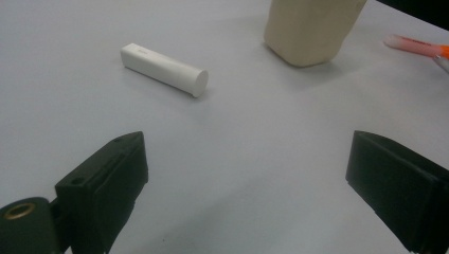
Reading the objects left to right like words in a sentence, does the cup come after or before the white cylinder at pixel 163,69? after
Counting pixel columns from the left edge, does the white cylinder at pixel 163,69 sit in a lower-numbered column than the cup? yes
After rotating the image 180 degrees, would the white cylinder at pixel 163,69 be shown lower than the cup? no
